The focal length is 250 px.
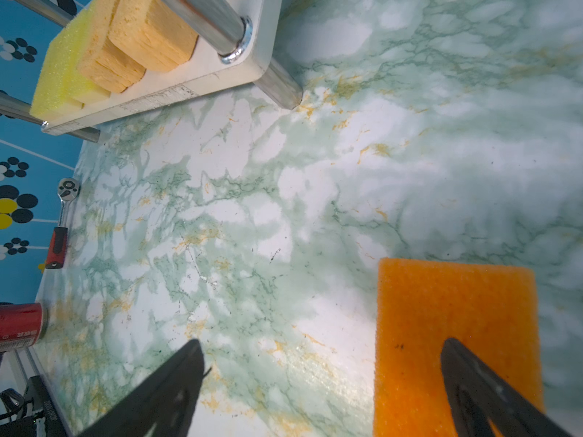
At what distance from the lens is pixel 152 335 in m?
0.285

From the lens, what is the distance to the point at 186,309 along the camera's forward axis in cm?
25.8

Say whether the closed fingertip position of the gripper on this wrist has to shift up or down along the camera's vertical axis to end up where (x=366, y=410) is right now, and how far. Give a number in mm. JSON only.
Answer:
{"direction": "down", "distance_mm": 58}

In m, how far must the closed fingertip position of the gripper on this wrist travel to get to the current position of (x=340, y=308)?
0.070

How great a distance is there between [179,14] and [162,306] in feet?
0.827

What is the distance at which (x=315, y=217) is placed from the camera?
18.3 cm

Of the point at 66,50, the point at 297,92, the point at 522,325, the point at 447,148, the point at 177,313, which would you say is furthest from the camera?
the point at 66,50

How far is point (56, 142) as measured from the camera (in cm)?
57.8

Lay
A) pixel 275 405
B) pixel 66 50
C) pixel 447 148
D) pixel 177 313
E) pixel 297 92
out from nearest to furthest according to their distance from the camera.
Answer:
pixel 447 148 → pixel 275 405 → pixel 297 92 → pixel 177 313 → pixel 66 50

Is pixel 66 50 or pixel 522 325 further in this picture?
pixel 66 50

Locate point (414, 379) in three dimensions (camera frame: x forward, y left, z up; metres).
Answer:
(0.115, -0.060, -0.074)

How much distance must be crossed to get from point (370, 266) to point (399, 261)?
30mm

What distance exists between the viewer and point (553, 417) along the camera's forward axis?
0.311 feet

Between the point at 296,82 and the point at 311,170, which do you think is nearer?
the point at 311,170

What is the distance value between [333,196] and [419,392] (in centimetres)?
11.7

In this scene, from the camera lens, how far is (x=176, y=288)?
274 millimetres

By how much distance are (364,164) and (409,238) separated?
2.22 inches

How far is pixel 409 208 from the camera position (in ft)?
0.470

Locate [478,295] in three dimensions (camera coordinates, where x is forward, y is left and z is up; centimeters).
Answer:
(10.2, -8.5, -3.3)

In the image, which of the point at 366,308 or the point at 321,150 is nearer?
the point at 366,308

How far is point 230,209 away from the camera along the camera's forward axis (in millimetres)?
243

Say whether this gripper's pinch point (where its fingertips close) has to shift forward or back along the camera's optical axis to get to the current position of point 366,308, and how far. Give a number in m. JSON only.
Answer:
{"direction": "forward", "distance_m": 0.055}

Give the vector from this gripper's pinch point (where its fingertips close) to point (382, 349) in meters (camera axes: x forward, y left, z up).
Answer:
(0.028, -0.036, -0.015)

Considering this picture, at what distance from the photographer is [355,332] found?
152 mm

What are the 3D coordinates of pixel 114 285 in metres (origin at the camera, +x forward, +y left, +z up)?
(0.356, 0.229, -0.082)

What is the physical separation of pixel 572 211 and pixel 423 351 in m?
0.093

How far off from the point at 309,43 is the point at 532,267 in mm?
226
